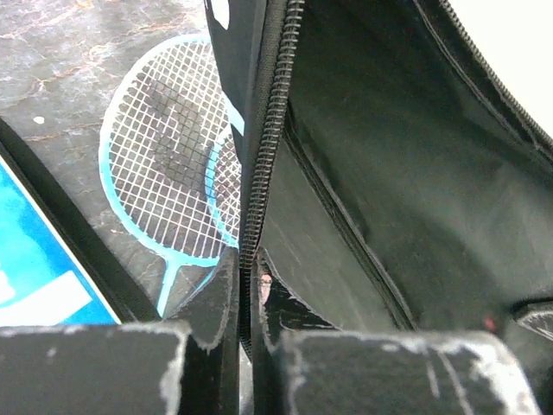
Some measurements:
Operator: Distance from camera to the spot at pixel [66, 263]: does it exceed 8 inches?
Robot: Yep
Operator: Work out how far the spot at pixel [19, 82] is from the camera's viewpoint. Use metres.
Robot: 0.297 metres
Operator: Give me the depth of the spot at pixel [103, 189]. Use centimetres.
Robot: 32.1 centimetres
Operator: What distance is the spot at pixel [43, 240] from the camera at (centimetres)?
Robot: 26.0 centimetres
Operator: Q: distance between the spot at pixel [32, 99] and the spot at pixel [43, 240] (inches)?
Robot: 5.0 inches
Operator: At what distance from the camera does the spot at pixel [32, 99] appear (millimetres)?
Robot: 300 millimetres
